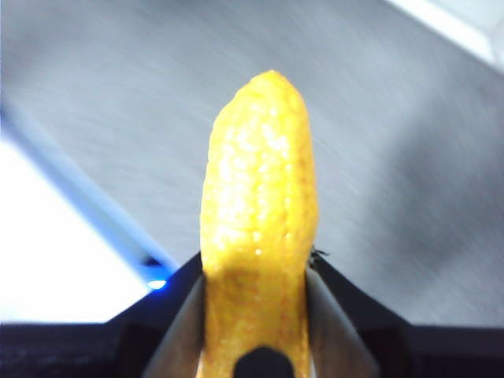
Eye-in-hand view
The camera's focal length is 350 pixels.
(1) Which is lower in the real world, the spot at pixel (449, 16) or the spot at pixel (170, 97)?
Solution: The spot at pixel (170, 97)
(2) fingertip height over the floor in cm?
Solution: 15.1 centimetres
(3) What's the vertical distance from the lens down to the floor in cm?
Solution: 28.4 centimetres
